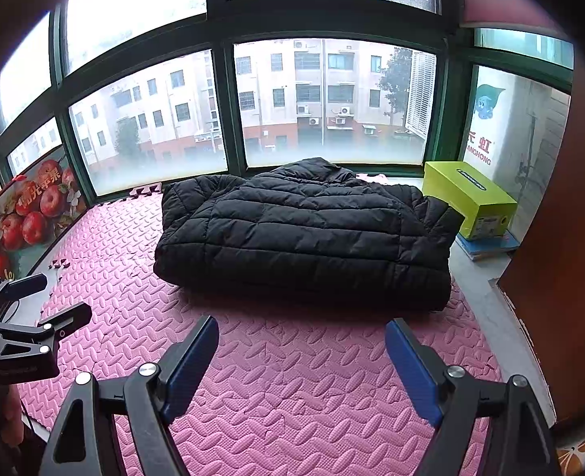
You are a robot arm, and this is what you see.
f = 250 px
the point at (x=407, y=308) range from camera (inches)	11
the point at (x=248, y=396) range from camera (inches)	8
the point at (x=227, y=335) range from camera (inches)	11
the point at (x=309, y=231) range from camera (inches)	12
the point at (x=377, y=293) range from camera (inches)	11
